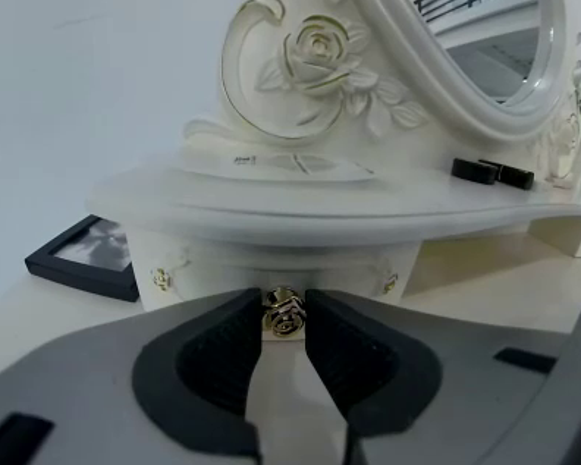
Now find how far the surface at (204,211) is from the gold knob near (283,314). (in centimetres)
6.5 centimeters

Distance from camera: which is greater, the surface at (192,78) or the surface at (236,59)?
The surface at (192,78)

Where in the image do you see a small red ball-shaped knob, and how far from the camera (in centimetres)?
I can't find the small red ball-shaped knob in this picture.

